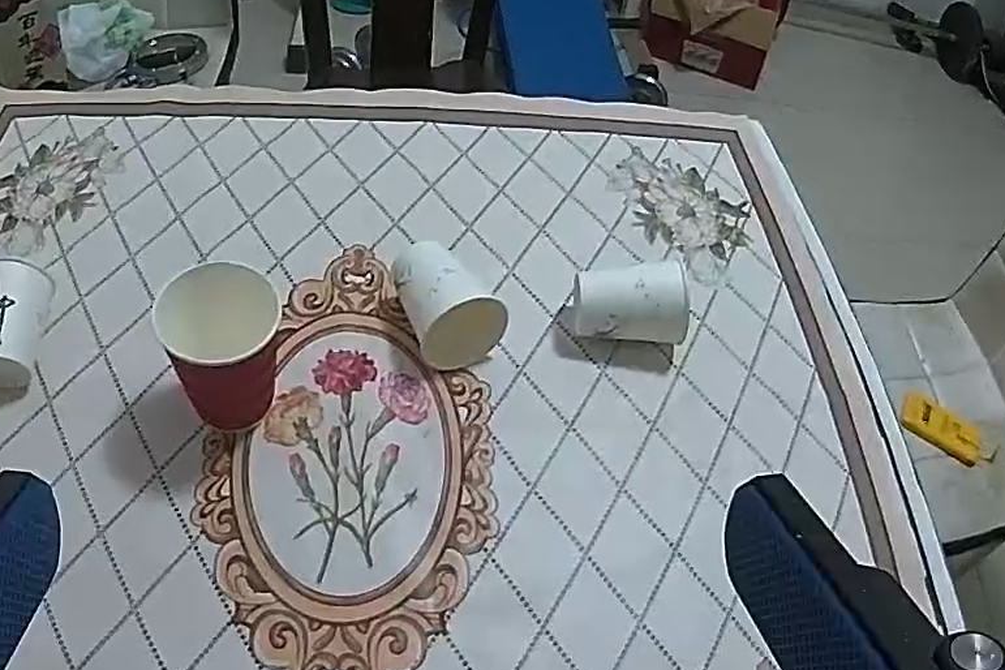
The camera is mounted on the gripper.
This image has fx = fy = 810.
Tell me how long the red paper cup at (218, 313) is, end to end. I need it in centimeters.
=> 11.4 centimeters
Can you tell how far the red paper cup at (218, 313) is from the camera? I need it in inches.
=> 21.0 inches
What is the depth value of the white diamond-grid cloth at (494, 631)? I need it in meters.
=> 0.479 meters
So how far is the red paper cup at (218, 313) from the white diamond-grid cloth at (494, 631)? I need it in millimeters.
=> 280 millimeters
